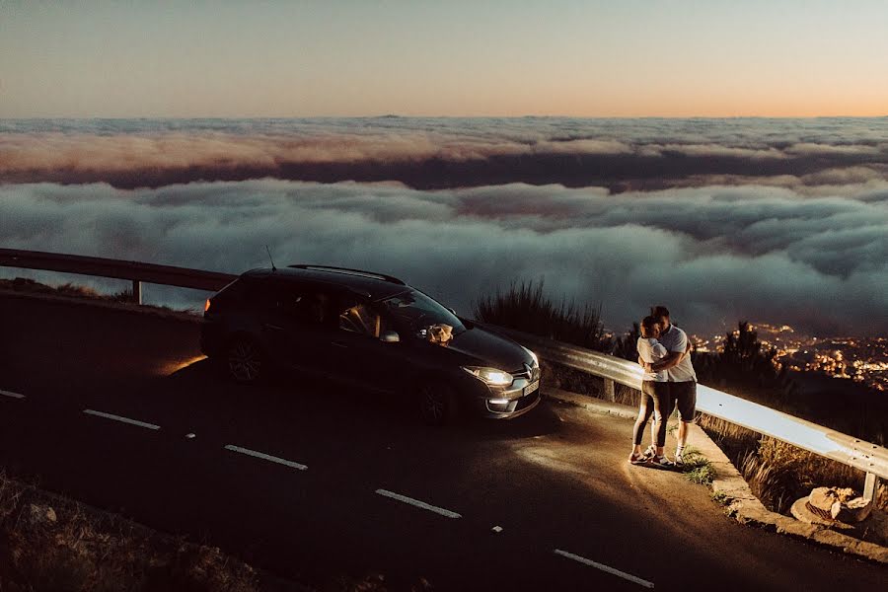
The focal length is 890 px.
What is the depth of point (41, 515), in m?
7.131
